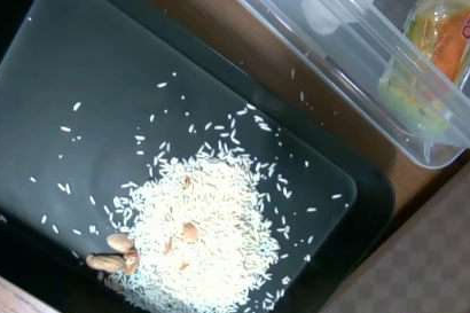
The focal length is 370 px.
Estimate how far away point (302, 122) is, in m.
0.235
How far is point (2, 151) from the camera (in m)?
0.253
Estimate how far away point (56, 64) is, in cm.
24.2
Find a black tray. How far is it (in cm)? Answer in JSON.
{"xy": [96, 49], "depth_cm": 24.0}
